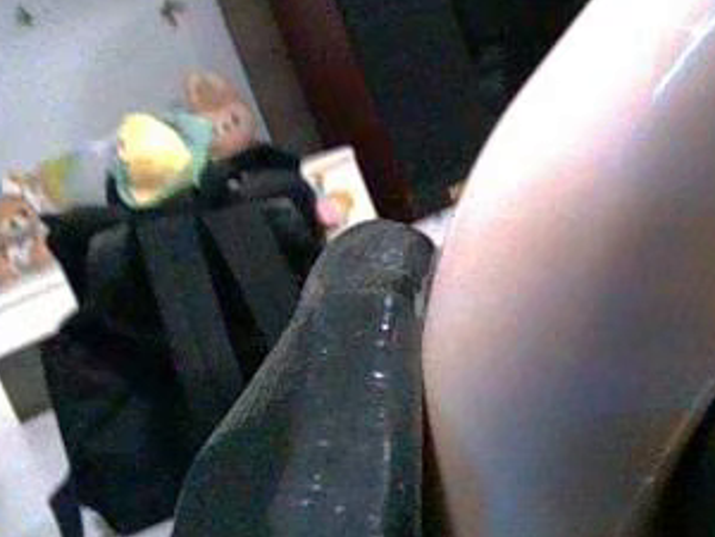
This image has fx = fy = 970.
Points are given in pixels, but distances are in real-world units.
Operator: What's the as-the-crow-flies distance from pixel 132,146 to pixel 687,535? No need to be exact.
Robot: Around 775 millimeters.
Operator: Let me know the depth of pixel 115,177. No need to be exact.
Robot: Its depth is about 816 millimeters.
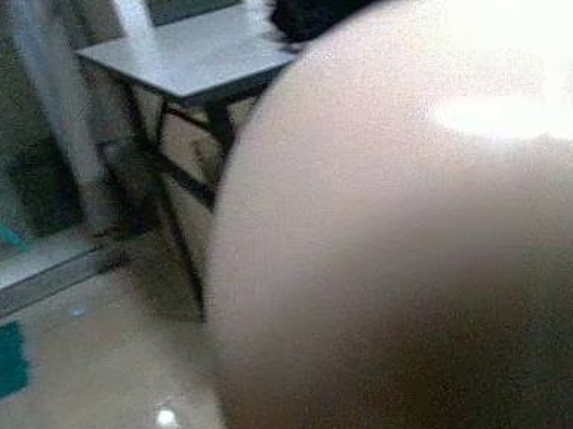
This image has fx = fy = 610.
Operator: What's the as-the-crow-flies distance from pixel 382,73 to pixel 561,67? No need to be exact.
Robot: Around 19 millimeters.
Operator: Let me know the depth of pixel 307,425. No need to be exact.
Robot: Its depth is about 66 millimeters.
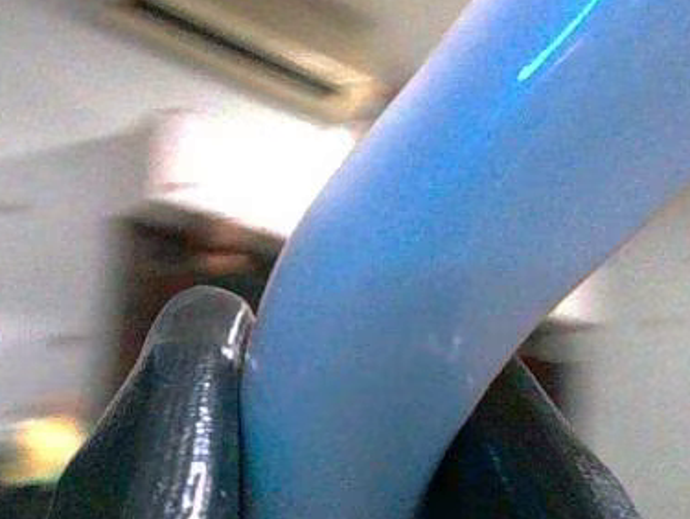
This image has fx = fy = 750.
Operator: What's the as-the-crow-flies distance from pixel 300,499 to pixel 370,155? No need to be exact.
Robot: Around 32 millimeters.
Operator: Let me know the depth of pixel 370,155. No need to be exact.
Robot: Its depth is about 68 millimeters.
